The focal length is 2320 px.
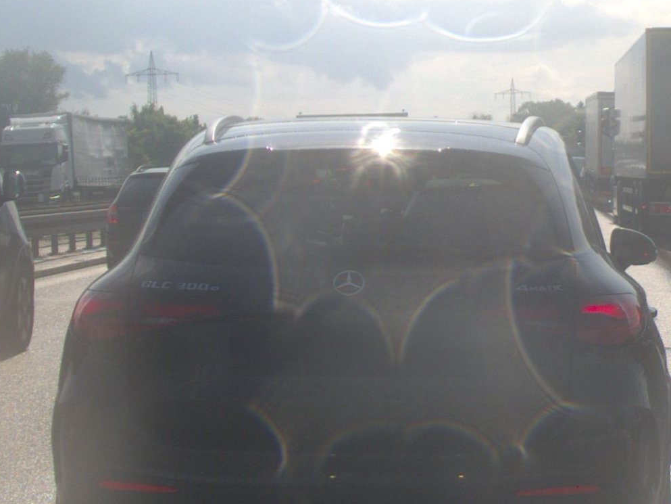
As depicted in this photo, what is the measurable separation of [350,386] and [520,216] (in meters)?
0.65

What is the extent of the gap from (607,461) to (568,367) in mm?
277

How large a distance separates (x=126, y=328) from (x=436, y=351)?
85 centimetres

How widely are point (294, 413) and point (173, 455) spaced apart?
1.14 feet

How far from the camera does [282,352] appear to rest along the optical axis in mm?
6331

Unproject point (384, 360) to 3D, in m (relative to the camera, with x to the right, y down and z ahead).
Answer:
(0.14, 0.29, 6.32)

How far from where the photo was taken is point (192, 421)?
6.32 m

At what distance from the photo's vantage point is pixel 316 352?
6.32m

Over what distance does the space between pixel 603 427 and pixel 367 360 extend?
0.66 metres

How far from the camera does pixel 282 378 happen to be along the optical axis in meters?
6.34

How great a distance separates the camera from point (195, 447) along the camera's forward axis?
632 cm

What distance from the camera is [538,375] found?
633 centimetres

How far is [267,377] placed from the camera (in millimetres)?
6022

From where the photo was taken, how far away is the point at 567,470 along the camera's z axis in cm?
620

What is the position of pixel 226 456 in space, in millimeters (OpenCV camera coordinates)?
(-296, 550, 6330)

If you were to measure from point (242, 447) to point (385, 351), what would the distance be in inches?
18.3

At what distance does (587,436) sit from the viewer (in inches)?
248

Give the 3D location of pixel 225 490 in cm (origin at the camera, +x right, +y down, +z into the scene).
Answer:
(-30, 64, 631)
